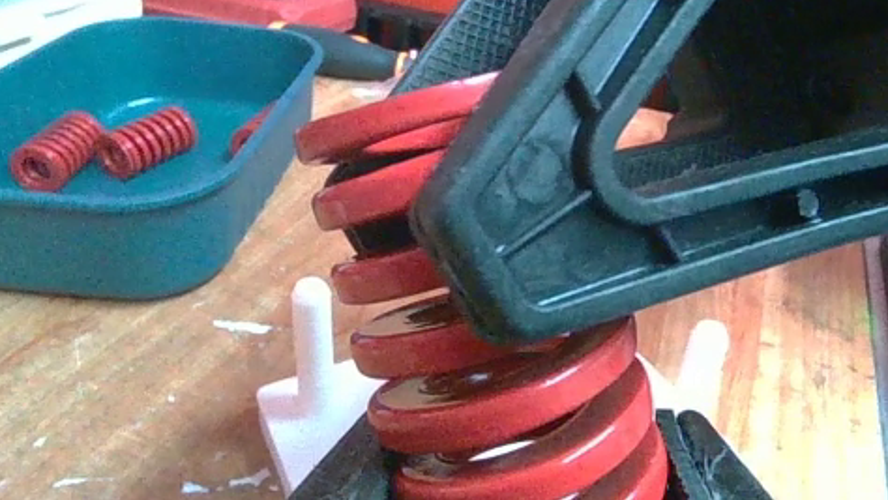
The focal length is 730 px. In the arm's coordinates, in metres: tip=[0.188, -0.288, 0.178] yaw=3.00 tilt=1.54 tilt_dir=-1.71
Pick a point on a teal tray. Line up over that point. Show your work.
Teal tray: pixel (148, 235)
Spot straight below the gripper: (535, 443)
Error right in the picture ≈ -0.165 m
Error up in the picture ≈ 0.208 m
Picture right, in the arm's axes = (cos(yaw), sin(yaw)) = (cos(3.00), sin(3.00)) = (-0.990, 0.141)
Picture up, in the arm's axes = (-sin(yaw), cos(yaw)) = (-0.141, -0.990)
Move = error right × picture right + error up × picture up = -0.165 × (-0.990, 0.141) + 0.208 × (-0.141, -0.990) = (0.134, -0.229) m
Goal = tip + move = (0.188, -0.288) + (0.134, -0.229) = (0.322, -0.517) m
Length of the move = √(0.134² + (-0.229)²) = 0.265 m
Lined up already (within 0.02 m)? 0.265 ≥ 0.02, so no
